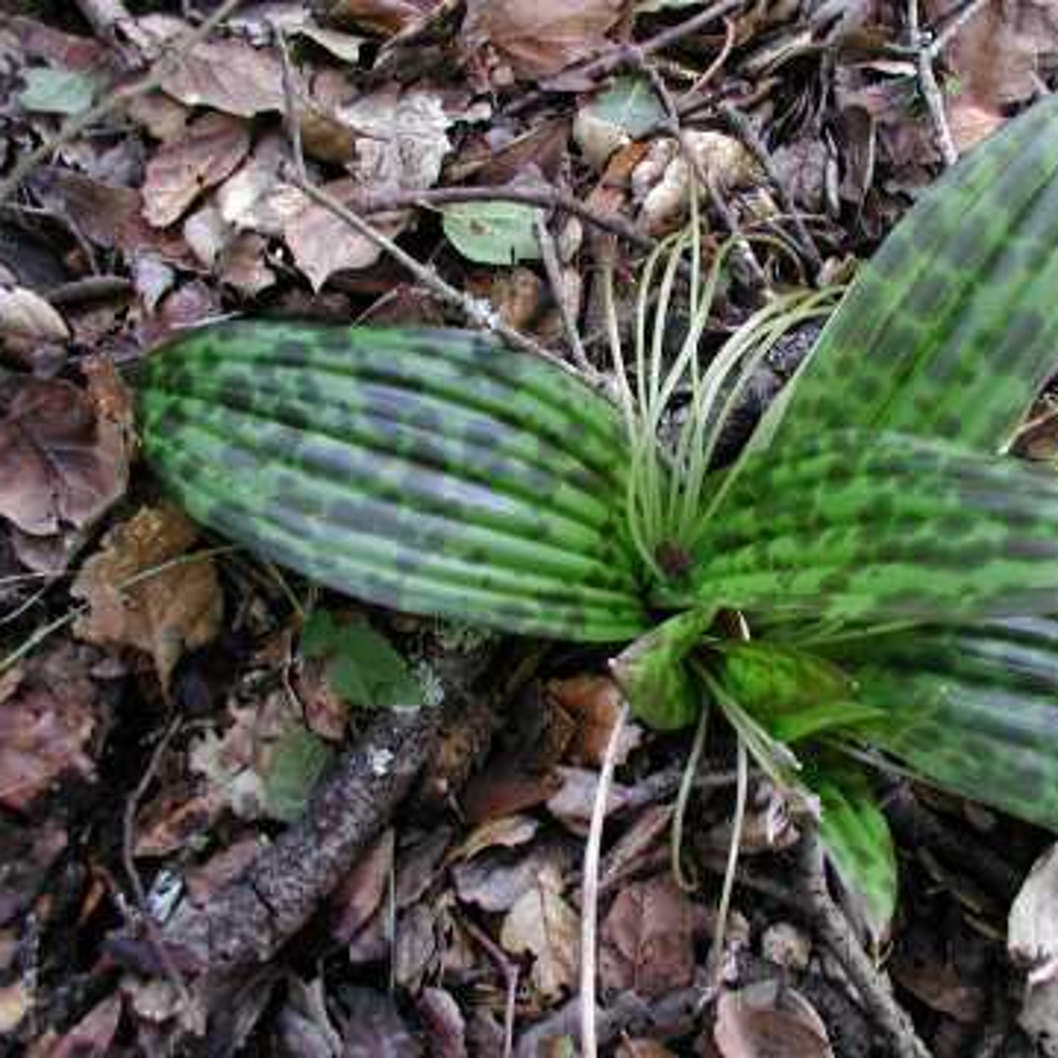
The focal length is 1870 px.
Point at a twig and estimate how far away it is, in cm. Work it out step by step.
Location: (392, 245)
Endpoints: (277, 51), (592, 380)
Apparent size = √((592 − 277)² + (380 − 51)²) = 455 px
Actual size ≈ 11.8 cm
Distance = focal length × actual size ÷ apparent size = 1870 × 11.8 ÷ 455 = 48.5 cm
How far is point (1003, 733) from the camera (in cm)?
43.4
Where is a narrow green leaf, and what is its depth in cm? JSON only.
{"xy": [936, 536], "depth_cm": 40.6}
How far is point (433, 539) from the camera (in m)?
0.438
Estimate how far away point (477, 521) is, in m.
0.443
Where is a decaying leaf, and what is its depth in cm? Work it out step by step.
Location: (151, 589)
Endpoints: (142, 509), (163, 686)
Apparent size = √((163 − 142)² + (686 − 509)²) = 178 px
Actual size ≈ 4.5 cm
Distance = focal length × actual size ÷ apparent size = 1870 × 4.5 ÷ 178 = 47.3 cm
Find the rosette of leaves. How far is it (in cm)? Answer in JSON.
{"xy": [800, 518], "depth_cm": 43.4}
